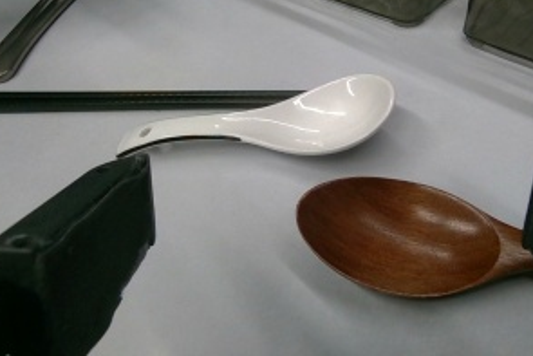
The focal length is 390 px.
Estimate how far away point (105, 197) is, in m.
0.067
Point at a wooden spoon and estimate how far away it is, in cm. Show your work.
Pixel: (398, 237)
Edge pixels: (407, 297), (426, 185)
Apparent span = √((426 - 407)² + (297 - 185)²) = 114 px
Actual span ≈ 3.8 cm
Distance = focal length · actual span / apparent span = 390 · 3.8 / 114 = 13.0 cm
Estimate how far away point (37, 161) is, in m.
0.201
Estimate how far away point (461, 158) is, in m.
0.158
